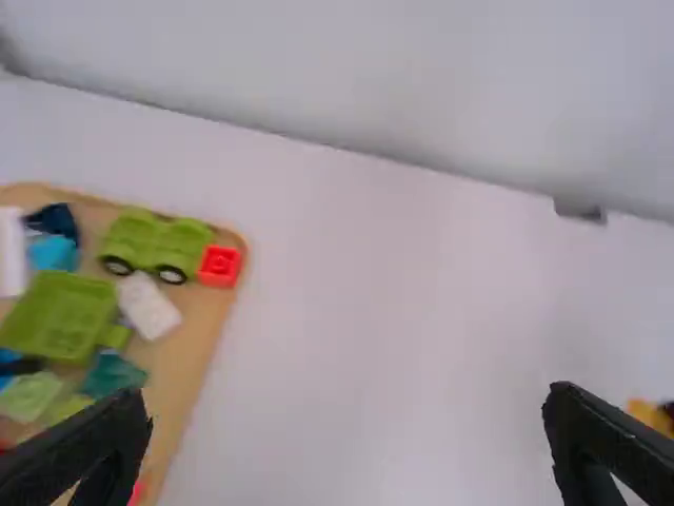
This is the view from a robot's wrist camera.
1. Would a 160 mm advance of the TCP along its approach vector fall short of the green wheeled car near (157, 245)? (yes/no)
yes
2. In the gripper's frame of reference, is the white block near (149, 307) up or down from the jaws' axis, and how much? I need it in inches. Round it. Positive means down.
5
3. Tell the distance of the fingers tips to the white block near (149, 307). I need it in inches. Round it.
12
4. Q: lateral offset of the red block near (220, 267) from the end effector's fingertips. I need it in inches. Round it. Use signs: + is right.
-4
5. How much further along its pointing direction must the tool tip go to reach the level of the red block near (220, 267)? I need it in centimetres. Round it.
26
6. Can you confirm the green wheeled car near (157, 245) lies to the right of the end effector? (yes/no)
no
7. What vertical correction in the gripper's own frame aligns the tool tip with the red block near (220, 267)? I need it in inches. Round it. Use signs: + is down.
4
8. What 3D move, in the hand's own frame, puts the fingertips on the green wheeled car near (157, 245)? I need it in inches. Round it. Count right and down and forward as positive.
(-7, 3, 11)
